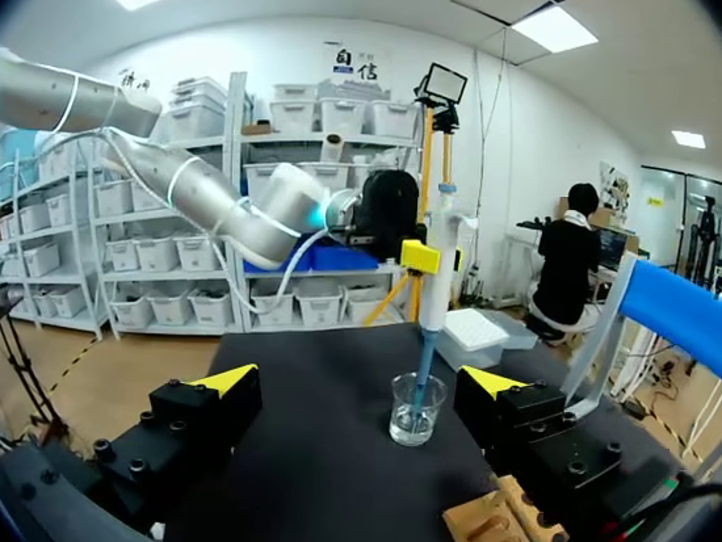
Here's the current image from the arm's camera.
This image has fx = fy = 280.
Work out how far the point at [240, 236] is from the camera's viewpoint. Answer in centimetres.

41.3 centimetres.

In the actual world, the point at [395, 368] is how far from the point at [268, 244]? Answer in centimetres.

30.4 centimetres.

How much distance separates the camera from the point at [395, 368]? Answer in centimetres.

47.1 centimetres.

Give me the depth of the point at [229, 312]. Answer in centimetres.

174.6 centimetres.

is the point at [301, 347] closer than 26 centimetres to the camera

No.

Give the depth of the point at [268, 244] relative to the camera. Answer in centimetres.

42.3 centimetres.

